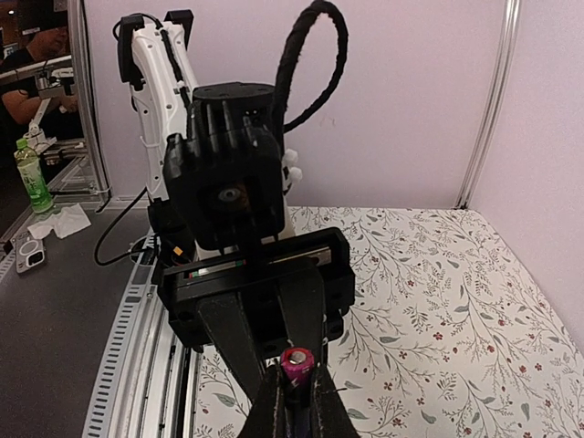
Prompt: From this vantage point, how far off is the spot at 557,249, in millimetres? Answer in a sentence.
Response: The estimated depth of the spot at 557,249 from the camera is 511 millimetres.

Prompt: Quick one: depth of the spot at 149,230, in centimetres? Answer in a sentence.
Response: The spot at 149,230 lies at roughly 64.5 centimetres from the camera.

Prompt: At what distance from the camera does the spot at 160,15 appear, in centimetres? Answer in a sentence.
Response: Looking through the camera, the spot at 160,15 is about 52.5 centimetres away.

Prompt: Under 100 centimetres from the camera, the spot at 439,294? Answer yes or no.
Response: yes

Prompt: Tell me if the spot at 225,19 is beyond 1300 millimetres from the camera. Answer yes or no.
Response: no

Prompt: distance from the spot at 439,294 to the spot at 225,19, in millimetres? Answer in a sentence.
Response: The segment joining the spot at 439,294 and the spot at 225,19 has a length of 703 millimetres.

